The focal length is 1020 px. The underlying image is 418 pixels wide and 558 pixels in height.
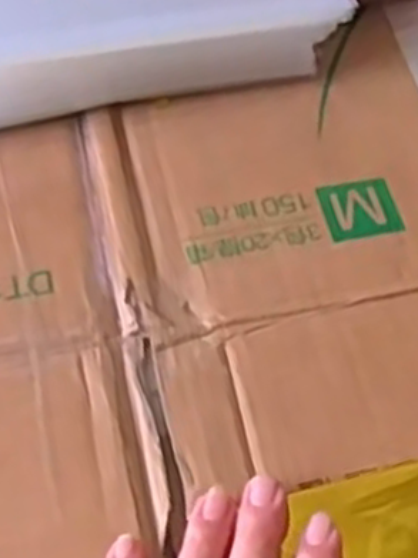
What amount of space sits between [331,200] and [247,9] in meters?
0.111

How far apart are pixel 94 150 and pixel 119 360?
121 mm

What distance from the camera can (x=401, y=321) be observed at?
1.403 ft

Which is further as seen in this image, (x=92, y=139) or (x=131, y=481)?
(x=92, y=139)

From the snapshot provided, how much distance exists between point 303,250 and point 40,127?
0.481 feet

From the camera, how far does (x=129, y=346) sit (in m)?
0.424

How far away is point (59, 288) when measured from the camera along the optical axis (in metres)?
0.444

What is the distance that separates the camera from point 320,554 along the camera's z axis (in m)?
0.351

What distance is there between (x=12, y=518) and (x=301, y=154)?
0.713 feet

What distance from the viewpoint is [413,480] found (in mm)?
384

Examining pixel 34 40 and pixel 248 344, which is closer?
pixel 248 344

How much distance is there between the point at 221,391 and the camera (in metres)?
0.409

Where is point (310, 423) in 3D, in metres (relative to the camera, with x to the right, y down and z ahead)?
(0.040, 0.057, 0.401)

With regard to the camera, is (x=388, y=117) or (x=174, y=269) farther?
(x=388, y=117)

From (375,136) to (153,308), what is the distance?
5.63 inches

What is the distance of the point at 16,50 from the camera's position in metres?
0.490

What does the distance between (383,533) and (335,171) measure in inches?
7.10

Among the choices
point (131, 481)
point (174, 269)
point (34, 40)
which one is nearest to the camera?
point (131, 481)

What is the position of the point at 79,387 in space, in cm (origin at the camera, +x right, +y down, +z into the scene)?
(-5.2, 4.4, 41.2)

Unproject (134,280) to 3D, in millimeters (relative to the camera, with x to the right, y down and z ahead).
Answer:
(-32, 1, 444)

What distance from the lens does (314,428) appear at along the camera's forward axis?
39.9 centimetres

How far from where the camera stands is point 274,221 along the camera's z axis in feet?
1.511

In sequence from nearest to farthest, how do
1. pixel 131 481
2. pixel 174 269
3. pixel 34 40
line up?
pixel 131 481
pixel 174 269
pixel 34 40
